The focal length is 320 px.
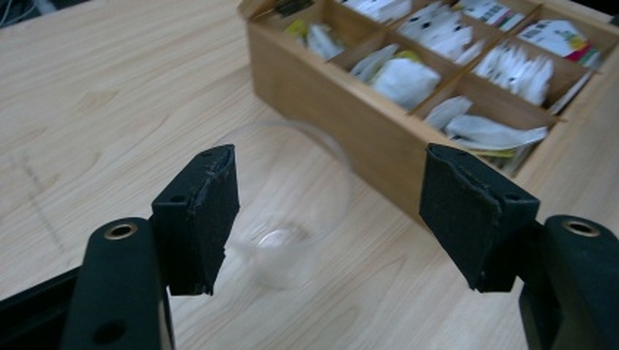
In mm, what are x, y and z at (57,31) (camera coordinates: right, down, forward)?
(-285, -163, 356)

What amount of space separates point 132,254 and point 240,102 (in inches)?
10.03

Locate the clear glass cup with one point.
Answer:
(288,197)

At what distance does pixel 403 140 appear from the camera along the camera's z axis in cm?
19.6

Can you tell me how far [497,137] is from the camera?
0.20m

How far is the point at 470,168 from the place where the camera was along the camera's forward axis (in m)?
0.09

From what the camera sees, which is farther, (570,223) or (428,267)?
(428,267)

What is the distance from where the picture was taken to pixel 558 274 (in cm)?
6.0

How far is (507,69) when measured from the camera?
0.757 feet

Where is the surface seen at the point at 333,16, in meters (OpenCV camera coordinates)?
(0.021, -0.142, 0.283)

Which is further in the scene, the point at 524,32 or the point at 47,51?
the point at 47,51

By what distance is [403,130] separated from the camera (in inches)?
7.54

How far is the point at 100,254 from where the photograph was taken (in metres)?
0.06

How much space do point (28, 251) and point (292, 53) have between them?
0.739 feet

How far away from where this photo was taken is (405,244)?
22.6 cm

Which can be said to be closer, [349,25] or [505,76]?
[505,76]

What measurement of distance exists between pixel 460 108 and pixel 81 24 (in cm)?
42.0

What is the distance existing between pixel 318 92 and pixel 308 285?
0.14m
